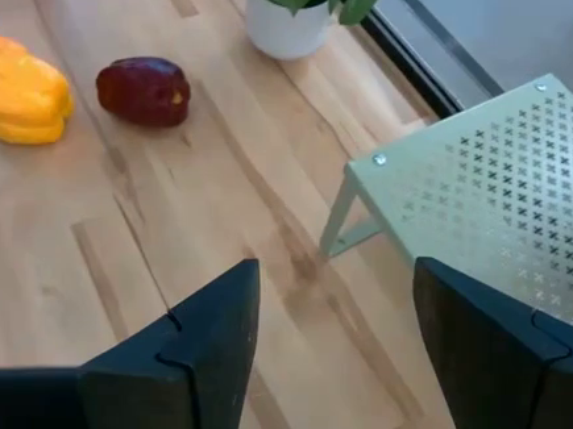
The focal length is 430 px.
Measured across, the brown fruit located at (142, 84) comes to 84 millimetres.
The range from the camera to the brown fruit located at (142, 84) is 391 millimetres.
